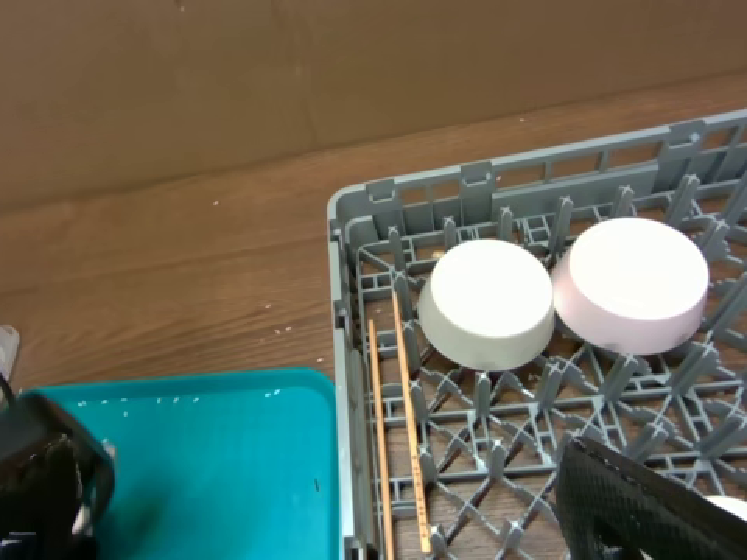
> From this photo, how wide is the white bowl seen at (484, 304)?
0.11 metres
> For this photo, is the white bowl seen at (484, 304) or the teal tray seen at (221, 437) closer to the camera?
the white bowl
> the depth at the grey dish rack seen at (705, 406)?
0.40 metres
